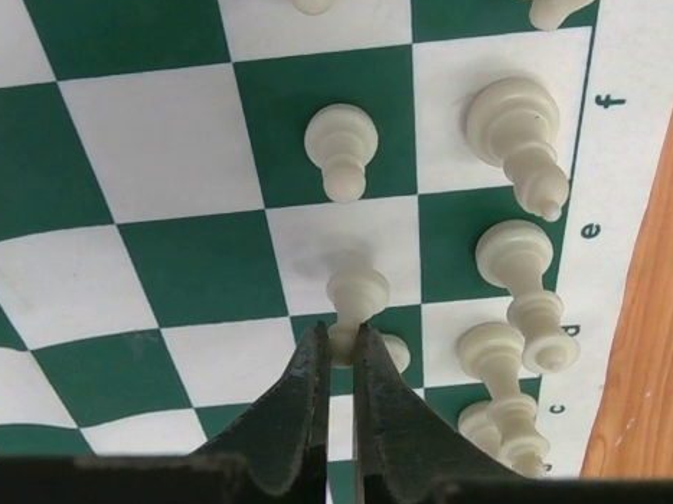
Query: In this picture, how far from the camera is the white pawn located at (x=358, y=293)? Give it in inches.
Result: 6.1 in.
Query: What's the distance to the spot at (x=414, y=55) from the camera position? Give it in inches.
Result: 5.1 in, roughly.
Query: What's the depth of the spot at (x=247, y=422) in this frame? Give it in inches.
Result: Close to 3.5 in.
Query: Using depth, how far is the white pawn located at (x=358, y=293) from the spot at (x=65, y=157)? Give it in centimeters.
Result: approx 7.4 cm
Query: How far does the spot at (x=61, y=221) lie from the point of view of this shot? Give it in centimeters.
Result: Its depth is about 15.2 cm.
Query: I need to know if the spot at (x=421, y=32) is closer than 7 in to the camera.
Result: yes
